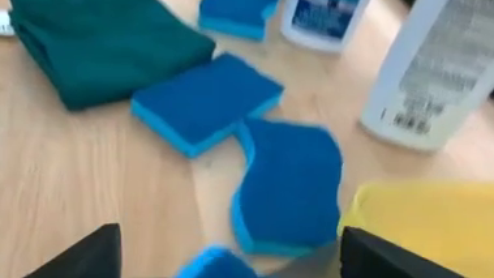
From the fingertips, how would one move along the gripper's axes to arrive at the green cloth at (108, 41) in mm? A rough figure will do. Write numbers in words.
left by seventy-seven millimetres, up by thirty-six millimetres, forward by two hundred forty-four millimetres

